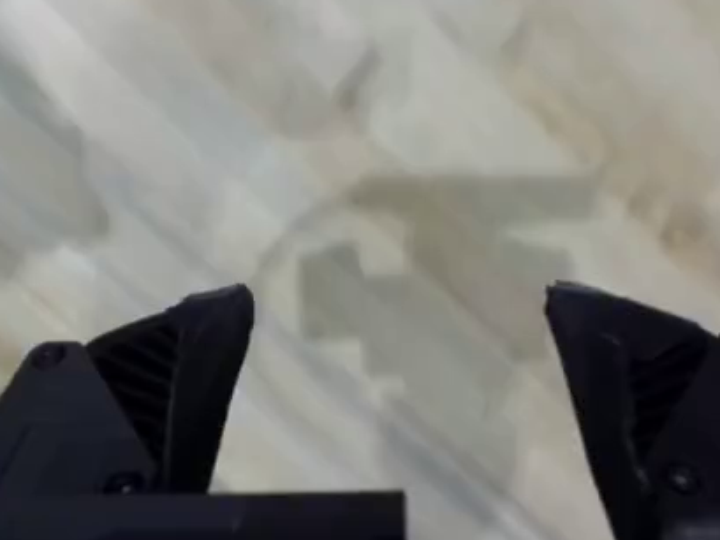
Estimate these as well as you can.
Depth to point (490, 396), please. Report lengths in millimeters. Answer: 479
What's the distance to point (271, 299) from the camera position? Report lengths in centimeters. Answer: 47.0
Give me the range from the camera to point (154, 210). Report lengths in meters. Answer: 0.461
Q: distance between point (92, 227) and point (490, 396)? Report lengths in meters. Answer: 0.312
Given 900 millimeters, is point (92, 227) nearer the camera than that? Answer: Yes.
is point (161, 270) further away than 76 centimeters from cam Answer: No.
